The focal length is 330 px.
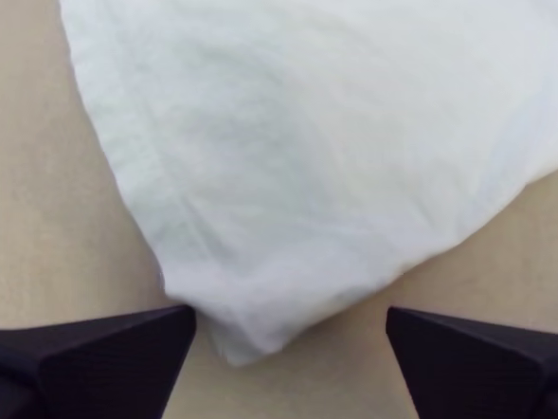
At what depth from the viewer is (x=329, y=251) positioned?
0.124 meters

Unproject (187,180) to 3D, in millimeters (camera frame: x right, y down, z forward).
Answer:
(-36, -11, 124)

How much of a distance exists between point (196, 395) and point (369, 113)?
14.2cm

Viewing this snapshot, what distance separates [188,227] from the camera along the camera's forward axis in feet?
0.400

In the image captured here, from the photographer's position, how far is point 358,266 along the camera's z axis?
0.407ft

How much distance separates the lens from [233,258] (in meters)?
0.122

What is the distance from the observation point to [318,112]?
0.127 metres

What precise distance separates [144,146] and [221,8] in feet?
0.231

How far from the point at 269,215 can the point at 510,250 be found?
120 millimetres

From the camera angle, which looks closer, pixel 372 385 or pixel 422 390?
pixel 422 390

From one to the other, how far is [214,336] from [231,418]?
1.65 inches

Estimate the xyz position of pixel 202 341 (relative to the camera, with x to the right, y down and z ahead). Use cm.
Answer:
(-3.2, 5.4, 12.3)

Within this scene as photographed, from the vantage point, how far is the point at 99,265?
121mm

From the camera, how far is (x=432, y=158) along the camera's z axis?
13.0 centimetres

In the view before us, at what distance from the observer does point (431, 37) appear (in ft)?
0.431

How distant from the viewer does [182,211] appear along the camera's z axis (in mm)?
123

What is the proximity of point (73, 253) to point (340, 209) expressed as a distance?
4.48 inches

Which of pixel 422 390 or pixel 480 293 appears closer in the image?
pixel 422 390

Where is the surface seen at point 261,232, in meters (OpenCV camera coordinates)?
(-0.006, 0.009, 0.123)

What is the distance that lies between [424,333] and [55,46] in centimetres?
19.6

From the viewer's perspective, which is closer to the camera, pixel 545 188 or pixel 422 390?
pixel 422 390
